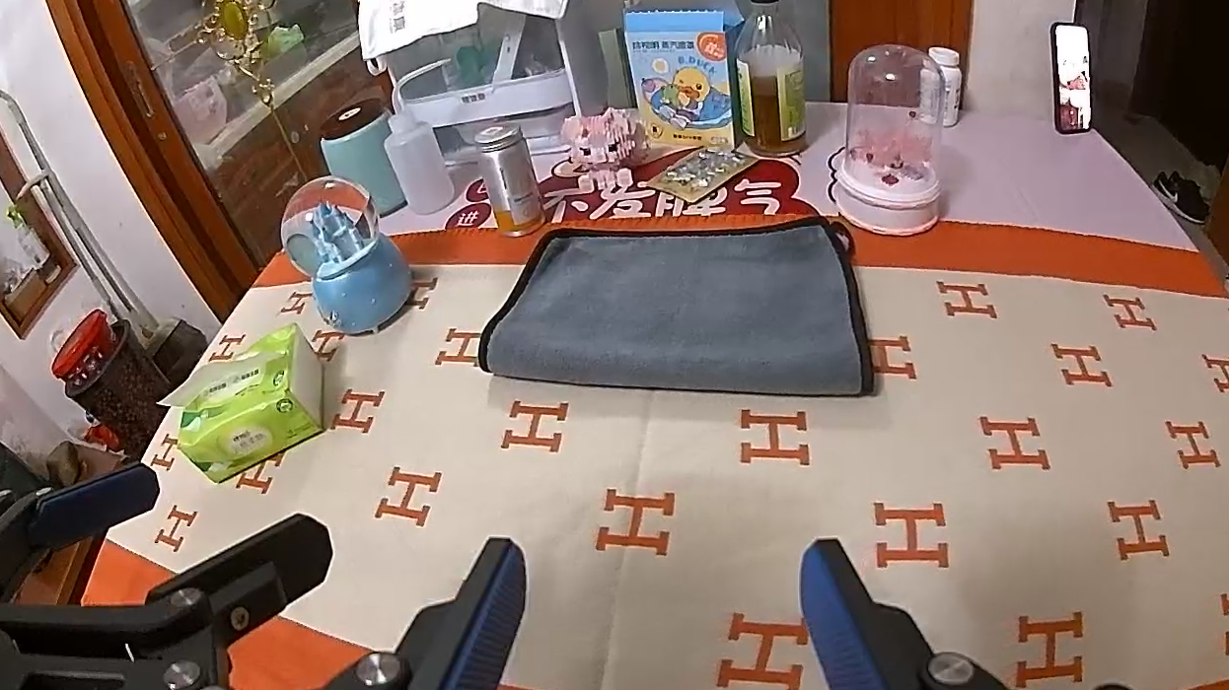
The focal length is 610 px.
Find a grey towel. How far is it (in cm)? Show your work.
Position in the image: (760, 309)
Edges: (507, 301), (860, 307)
Apparent span = √((860 - 507)² + (307 - 301)²) = 353 px
Physical span ≈ 29.6 cm
Depth = focal length · physical span / apparent span = 610 · 29.6 / 353 = 51.2 cm
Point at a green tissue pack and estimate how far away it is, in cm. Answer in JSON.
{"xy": [252, 406], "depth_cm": 42.0}
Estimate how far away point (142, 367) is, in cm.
121.4
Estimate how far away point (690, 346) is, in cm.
44.7
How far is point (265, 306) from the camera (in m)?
0.621
